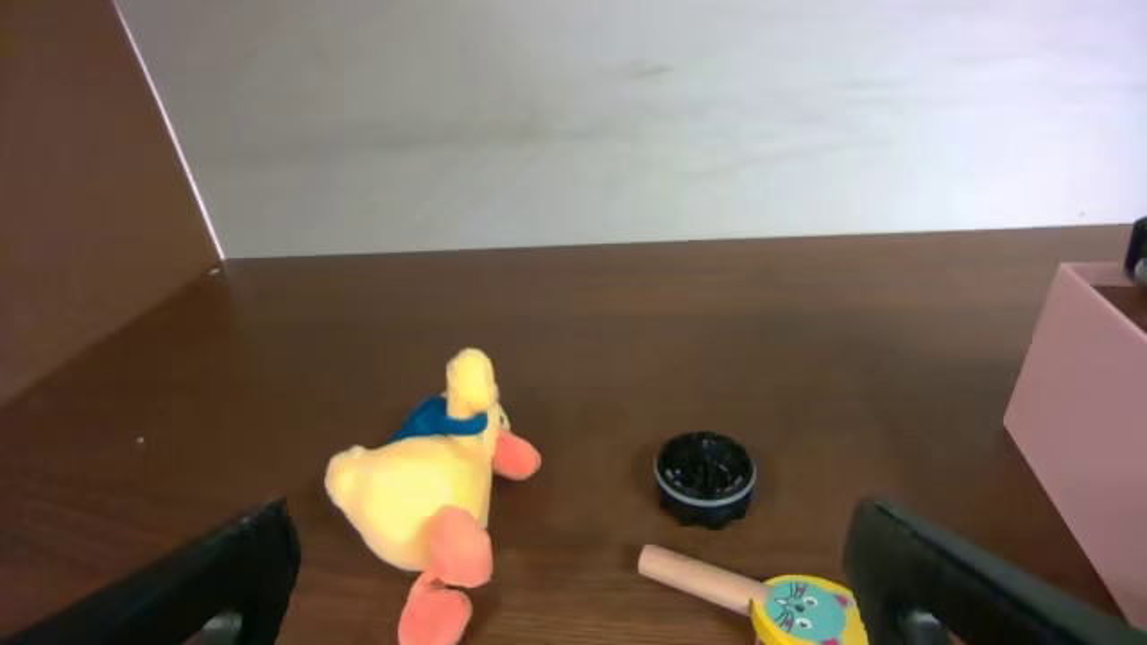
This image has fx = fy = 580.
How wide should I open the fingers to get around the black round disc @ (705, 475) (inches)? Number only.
2.0

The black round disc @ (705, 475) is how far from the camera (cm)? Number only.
30.3

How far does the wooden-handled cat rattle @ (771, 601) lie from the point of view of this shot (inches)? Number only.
9.5

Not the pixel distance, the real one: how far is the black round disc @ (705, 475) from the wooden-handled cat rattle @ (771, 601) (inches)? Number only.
2.9

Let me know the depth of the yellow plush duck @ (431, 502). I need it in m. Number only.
0.267

